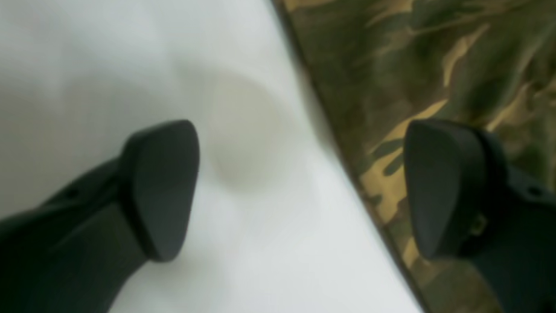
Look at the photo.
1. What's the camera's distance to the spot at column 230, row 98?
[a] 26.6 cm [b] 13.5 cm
[b] 13.5 cm
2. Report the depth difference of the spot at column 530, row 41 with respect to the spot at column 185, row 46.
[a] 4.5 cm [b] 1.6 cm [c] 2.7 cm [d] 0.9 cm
[c] 2.7 cm
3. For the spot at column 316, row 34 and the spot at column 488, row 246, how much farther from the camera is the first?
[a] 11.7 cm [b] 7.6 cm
[b] 7.6 cm
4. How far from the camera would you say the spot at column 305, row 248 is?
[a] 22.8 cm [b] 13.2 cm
[b] 13.2 cm
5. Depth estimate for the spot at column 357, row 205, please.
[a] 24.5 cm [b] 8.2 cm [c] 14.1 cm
[c] 14.1 cm
